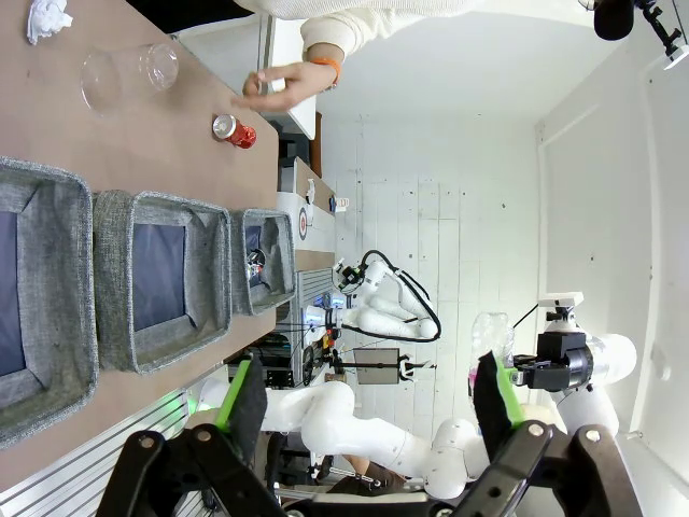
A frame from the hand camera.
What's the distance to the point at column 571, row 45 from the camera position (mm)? Estimated at 1950mm.
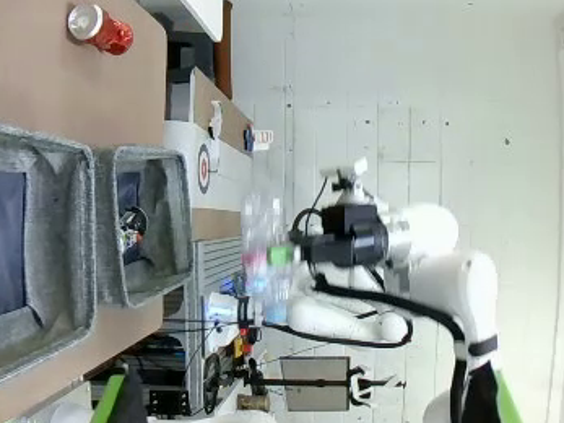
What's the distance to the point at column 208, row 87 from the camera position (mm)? Estimated at 2217mm.
